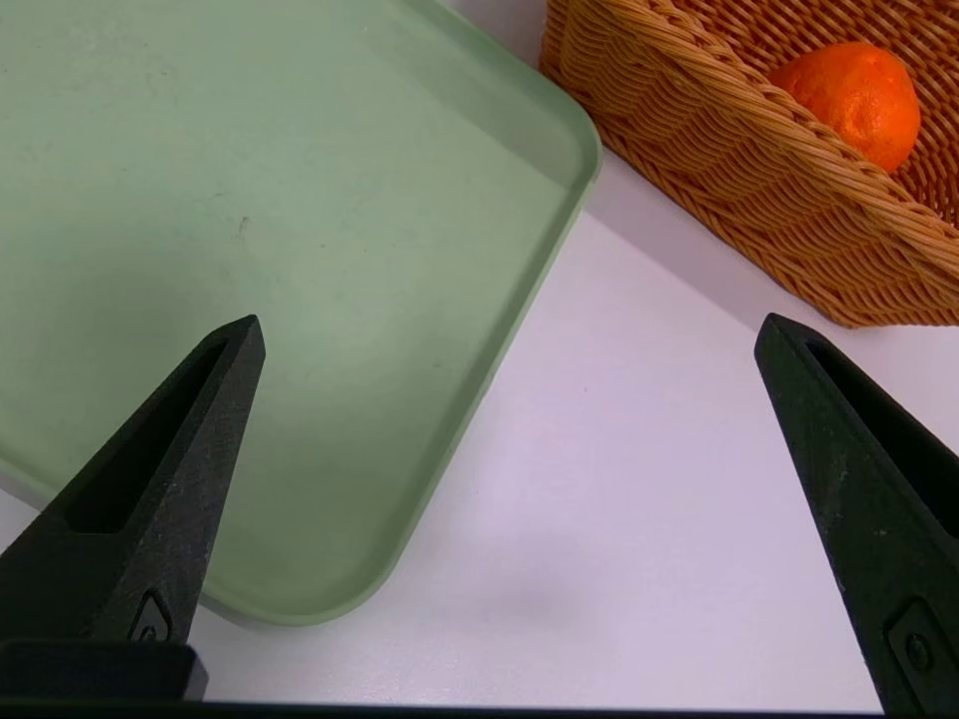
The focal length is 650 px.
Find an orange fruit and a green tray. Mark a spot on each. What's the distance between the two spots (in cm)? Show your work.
Orange fruit: at (848, 81), depth ≈ 28.3 cm
Green tray: at (115, 173), depth ≈ 23.0 cm
Gap across the image ≈ 30.1 cm
Depth gap = 28.3 - 23.0 = 5.3 cm
Distance = √(gap across the image² + depth gap²) = √(30.1² + 5.3²) = 30.6 cm
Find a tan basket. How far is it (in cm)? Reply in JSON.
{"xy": [950, 246], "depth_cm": 25.2}
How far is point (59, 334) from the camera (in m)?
0.204
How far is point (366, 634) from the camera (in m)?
0.207
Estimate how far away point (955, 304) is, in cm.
27.8
